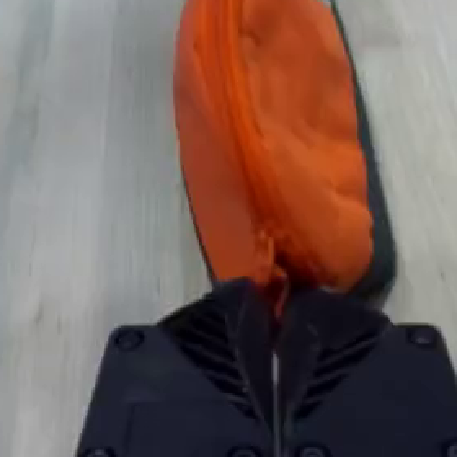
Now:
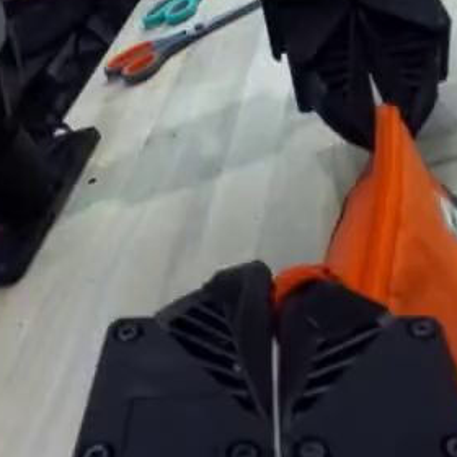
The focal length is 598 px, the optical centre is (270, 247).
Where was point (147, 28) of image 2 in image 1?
out of view
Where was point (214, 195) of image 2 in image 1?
out of view
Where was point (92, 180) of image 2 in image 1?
out of view
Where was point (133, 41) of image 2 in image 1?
out of view
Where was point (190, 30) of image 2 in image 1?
out of view
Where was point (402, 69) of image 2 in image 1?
out of view
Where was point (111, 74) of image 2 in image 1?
out of view
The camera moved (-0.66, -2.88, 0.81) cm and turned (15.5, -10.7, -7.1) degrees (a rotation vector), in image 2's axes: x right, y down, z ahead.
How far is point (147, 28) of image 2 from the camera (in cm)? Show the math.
Same point in image 1: out of view, so can't triangulate
Depth ~ 79.1 cm
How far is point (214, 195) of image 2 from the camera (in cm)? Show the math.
Same point in image 1: out of view, so can't triangulate
Depth ~ 45.9 cm
